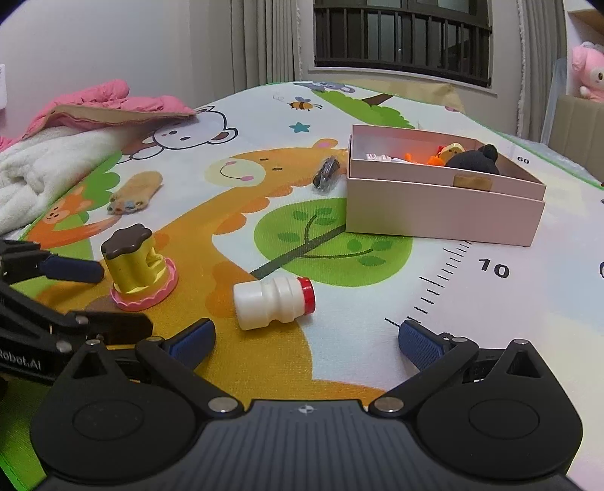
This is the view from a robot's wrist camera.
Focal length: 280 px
Does the small white bottle stay within the width that fits between gripper fingers opened to 0.04 m?
yes

Taking the pink box at (446, 211) as reference, does the tan sock lie to the right or left of it in the picture?
left

Relative to the black plush toy at (475, 161), how far left/right, up/down and forward/back is the small white bottle at (273, 302), using the camera's directions?
left by 0.190 m; down by 0.121 m; back by 0.093 m

Which way, left or right, should the pink box at (446, 211) be dragged across the image to reach the yellow pudding toy at (138, 264)?
left

Does the pink box at (446, 211) need to move down or up in the image so that it reaches the small white bottle?
down

To reach where the yellow pudding toy at (138, 264) sits, must the tan sock move closer to the camera or farther from the camera?
closer

